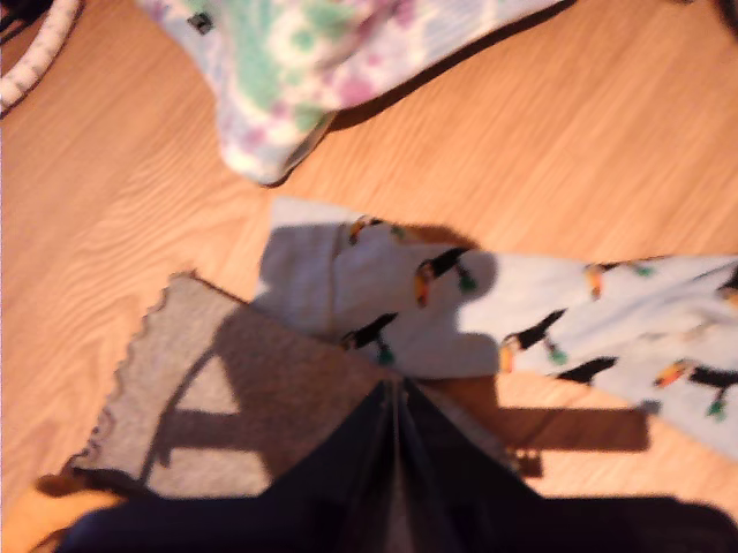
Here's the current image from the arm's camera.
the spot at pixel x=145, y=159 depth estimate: 9.9 inches
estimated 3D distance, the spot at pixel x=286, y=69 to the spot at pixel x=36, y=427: 7.3 inches
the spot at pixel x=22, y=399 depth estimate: 9.1 inches
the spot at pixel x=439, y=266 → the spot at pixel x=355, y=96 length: 3.0 inches
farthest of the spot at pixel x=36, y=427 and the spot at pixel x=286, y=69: the spot at pixel x=36, y=427
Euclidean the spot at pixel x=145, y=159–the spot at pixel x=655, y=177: 9.0 inches
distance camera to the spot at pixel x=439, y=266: 7.8 inches
